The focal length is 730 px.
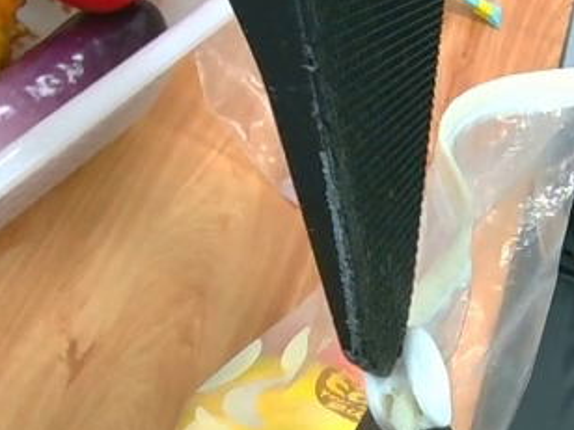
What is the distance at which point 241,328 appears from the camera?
38.8cm

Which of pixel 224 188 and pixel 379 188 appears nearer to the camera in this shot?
pixel 379 188

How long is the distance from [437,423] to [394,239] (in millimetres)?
34

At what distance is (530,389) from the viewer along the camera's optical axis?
0.398 meters

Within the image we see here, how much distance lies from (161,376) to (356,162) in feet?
0.965

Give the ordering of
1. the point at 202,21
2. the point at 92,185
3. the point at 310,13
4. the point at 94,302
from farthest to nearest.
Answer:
1. the point at 92,185
2. the point at 94,302
3. the point at 202,21
4. the point at 310,13

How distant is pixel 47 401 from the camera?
350mm

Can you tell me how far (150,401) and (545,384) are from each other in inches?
8.67

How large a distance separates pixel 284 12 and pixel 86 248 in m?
0.330

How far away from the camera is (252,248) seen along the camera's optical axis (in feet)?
1.364

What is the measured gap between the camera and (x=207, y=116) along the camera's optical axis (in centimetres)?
45.9

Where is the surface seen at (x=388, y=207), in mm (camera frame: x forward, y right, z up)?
(103, 14, 1)

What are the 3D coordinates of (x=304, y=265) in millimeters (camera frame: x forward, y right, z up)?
(417, 11, -29)

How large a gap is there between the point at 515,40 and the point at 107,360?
1.280 ft

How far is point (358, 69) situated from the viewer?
0.094 metres

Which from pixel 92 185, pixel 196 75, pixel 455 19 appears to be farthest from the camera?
pixel 455 19

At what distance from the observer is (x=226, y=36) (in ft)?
1.422

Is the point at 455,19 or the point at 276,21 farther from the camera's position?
the point at 455,19

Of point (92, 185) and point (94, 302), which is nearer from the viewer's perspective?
point (94, 302)

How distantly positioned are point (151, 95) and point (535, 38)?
0.323 m

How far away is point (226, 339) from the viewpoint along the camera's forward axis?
38.3 cm

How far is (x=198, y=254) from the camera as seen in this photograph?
1.336 feet

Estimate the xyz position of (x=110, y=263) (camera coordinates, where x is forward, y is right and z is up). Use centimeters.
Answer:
(39.4, -8.9, -2.6)
